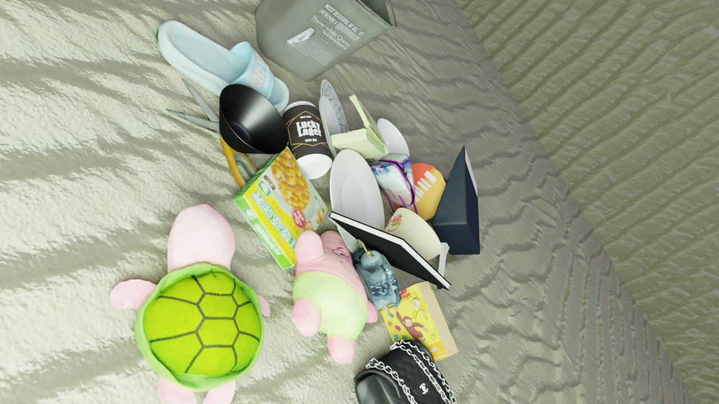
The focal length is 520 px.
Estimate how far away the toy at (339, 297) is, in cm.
76.3
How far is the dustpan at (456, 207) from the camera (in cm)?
111.8
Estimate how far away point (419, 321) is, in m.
0.86
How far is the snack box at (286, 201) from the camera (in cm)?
79.9
